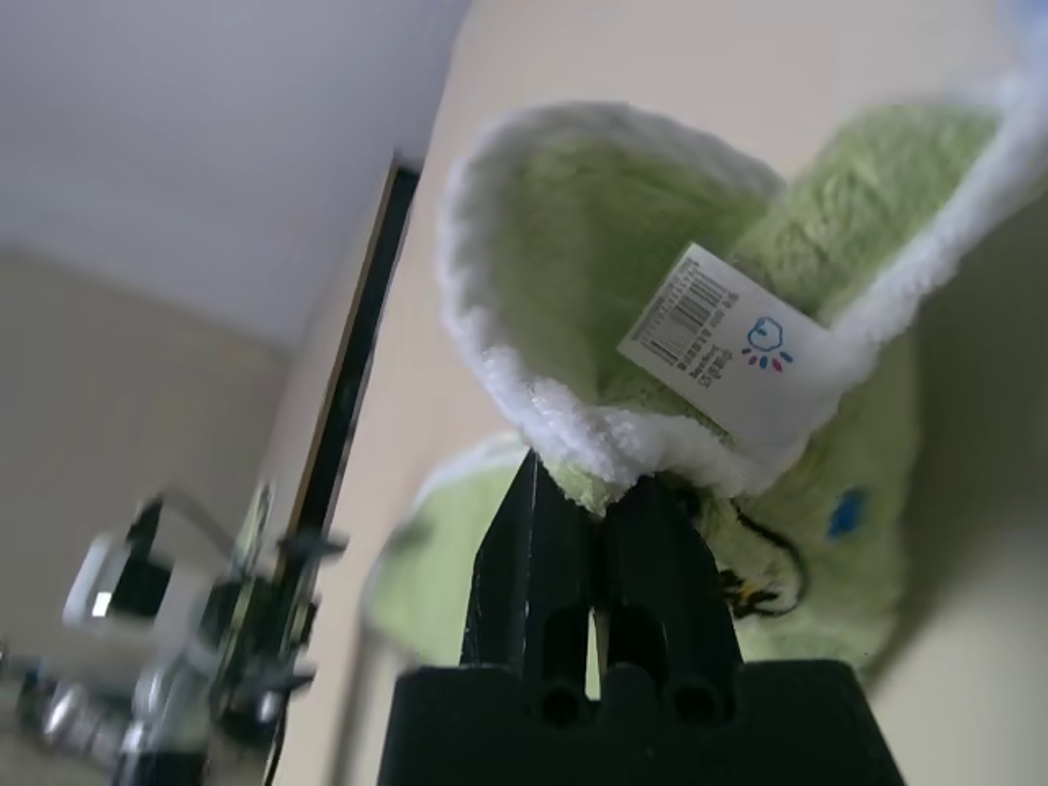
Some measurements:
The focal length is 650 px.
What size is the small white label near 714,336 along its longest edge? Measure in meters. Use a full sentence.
Based on the photo, the length of the small white label near 714,336 is estimated at 0.04 meters.

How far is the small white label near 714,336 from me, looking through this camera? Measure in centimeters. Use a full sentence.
The small white label near 714,336 has a depth from the camera of 12 centimeters.

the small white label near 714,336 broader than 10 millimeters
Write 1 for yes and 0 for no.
1

